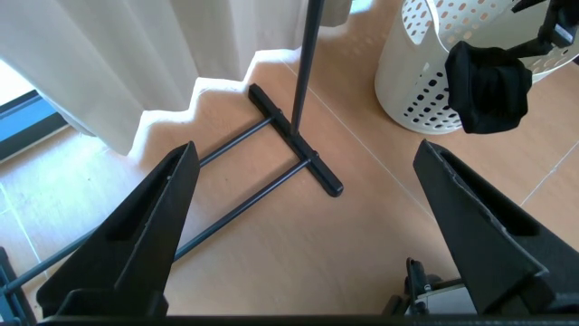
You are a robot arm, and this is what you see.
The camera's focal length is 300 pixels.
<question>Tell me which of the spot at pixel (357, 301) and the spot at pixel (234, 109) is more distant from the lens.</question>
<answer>The spot at pixel (234, 109).</answer>
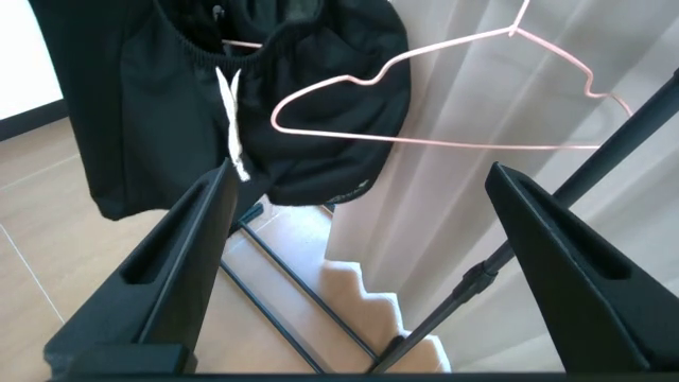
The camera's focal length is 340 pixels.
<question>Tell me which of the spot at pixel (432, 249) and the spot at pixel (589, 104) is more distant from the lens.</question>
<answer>The spot at pixel (432, 249).</answer>
